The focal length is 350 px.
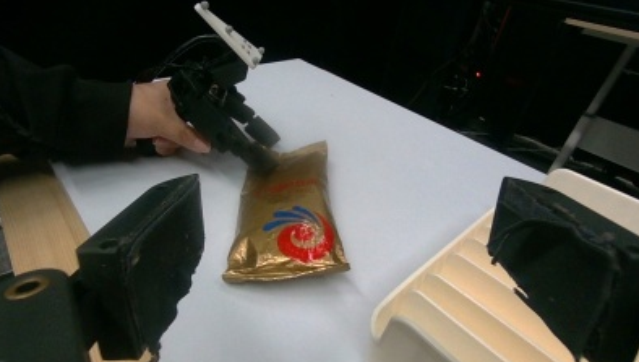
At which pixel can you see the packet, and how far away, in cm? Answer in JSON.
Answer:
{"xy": [292, 219], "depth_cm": 29.9}

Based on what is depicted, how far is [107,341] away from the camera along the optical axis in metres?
0.065

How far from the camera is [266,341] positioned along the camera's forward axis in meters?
0.235

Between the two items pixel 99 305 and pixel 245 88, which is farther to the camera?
pixel 245 88

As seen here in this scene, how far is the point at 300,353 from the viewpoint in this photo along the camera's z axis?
9.12 inches

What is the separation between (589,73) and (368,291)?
195.8 cm

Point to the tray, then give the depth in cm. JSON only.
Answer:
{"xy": [471, 301], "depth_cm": 20.9}

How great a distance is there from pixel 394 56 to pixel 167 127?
1.400 metres

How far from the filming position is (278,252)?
0.272m

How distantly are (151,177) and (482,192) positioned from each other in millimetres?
374

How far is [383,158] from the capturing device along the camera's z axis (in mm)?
459

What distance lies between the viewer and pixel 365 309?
266mm

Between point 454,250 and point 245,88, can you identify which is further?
point 245,88

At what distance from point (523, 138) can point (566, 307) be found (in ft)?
7.347

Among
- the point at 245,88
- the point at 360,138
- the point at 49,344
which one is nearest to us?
the point at 49,344

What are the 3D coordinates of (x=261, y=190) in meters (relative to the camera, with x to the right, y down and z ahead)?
(-0.054, 0.009, 0.331)

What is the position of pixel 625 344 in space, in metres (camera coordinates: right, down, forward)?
(0.056, 0.030, 0.066)

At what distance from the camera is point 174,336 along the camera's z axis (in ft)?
0.747

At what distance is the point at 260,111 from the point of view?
1.722 feet
